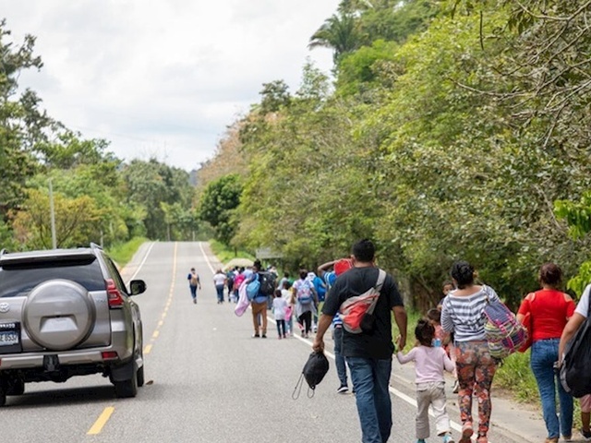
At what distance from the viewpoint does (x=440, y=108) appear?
26.4 metres

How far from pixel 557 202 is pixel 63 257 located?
6.83 meters

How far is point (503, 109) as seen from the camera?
20.6 m

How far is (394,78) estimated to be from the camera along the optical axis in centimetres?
3419

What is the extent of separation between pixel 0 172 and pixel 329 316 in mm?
51096

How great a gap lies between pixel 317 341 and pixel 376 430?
2.87 feet

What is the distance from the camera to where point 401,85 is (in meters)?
31.8

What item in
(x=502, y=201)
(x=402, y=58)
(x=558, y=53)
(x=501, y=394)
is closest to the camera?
(x=558, y=53)

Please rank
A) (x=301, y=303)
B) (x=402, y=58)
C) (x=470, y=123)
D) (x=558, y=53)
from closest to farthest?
1. (x=558, y=53)
2. (x=470, y=123)
3. (x=301, y=303)
4. (x=402, y=58)

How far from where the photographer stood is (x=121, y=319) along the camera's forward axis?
47.7 ft

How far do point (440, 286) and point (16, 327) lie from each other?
2143 cm

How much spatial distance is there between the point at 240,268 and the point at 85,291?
4533cm

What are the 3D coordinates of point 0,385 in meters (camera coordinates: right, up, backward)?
(-3.80, -2.11, -14.76)

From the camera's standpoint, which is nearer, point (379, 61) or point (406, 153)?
point (406, 153)

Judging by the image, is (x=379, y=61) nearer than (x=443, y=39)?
No

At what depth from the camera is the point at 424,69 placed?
26.3 metres

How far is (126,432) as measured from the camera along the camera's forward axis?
1191 centimetres

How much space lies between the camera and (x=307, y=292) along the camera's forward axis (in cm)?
2763

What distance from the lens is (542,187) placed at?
16.6 metres

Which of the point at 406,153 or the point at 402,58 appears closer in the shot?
the point at 406,153

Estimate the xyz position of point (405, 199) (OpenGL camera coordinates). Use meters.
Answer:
(2.48, 0.49, -25.51)

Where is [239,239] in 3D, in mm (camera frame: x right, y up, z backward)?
(-3612, -1165, -73793)

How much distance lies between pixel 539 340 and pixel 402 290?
31.0 meters
